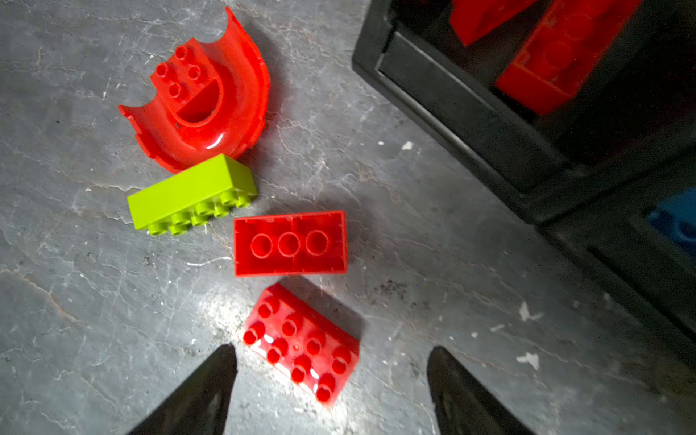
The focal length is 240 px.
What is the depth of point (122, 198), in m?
0.178
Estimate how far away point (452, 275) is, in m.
0.143
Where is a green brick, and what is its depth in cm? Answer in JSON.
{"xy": [199, 194], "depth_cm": 13.5}
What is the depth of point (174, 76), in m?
0.156
